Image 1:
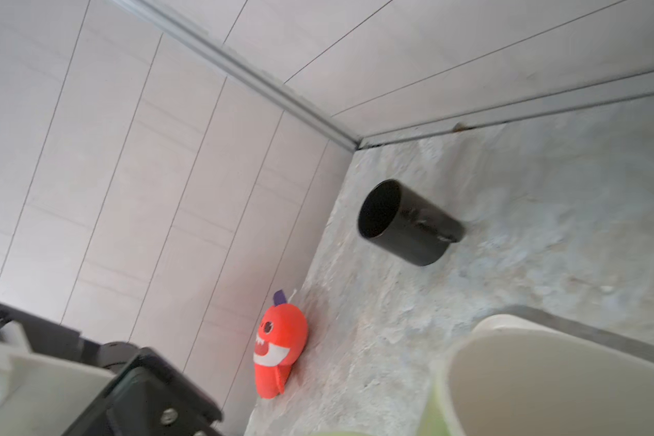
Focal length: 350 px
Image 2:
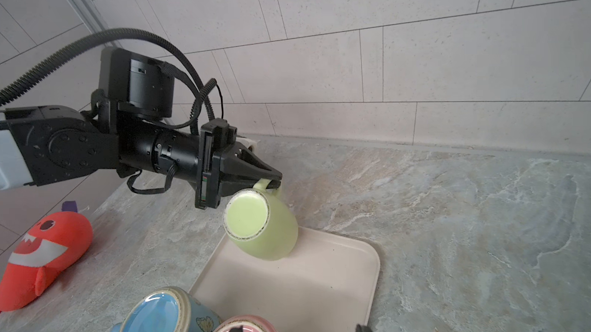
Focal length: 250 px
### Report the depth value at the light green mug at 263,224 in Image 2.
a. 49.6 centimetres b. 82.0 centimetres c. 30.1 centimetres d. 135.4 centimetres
c.

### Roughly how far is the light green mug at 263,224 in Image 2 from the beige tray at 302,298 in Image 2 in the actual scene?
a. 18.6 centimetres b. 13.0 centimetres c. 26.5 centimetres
b.

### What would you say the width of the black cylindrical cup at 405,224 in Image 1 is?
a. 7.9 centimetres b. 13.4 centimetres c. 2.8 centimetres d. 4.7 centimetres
a.

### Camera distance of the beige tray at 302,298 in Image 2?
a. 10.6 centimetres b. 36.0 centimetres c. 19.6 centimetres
b.

